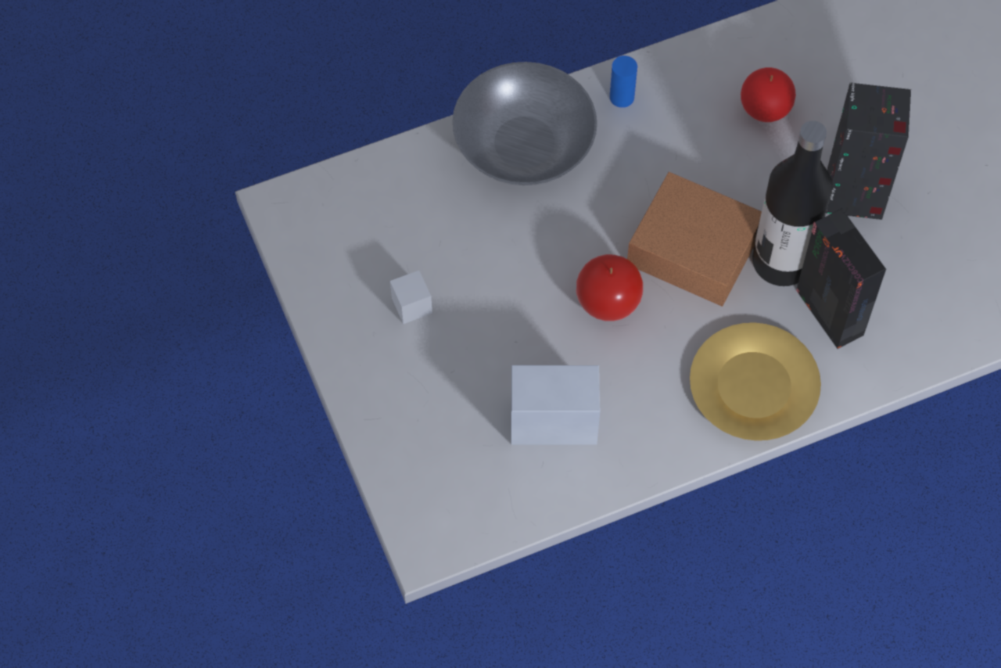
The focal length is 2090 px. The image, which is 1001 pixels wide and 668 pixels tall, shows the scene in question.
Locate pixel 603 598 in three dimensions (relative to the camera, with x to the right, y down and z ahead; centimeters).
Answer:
(15.4, 39.8, 313.4)

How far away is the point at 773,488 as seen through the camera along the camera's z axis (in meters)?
3.215

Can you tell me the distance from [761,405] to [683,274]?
0.190m

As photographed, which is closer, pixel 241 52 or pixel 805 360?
pixel 805 360

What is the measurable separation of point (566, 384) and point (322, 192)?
455 millimetres

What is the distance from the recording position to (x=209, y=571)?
3.155m

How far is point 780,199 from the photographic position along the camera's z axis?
246.2 cm

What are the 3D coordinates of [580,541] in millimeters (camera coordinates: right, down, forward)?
(122, 316, 3176)

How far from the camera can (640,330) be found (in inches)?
102.30

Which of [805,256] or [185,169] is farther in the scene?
[185,169]

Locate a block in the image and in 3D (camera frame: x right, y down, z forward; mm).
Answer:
(411,296), at (-109, -46, 2568)

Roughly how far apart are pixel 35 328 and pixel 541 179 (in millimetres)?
1058

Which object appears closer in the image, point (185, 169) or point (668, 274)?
point (668, 274)

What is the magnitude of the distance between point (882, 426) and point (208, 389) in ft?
3.477

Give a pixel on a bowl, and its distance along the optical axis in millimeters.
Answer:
(525, 123), 2732 millimeters

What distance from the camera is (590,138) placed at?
2673 mm

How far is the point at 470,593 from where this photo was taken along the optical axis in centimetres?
313.9

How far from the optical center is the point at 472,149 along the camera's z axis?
2.695m

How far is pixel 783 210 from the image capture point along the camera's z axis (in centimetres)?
247.1
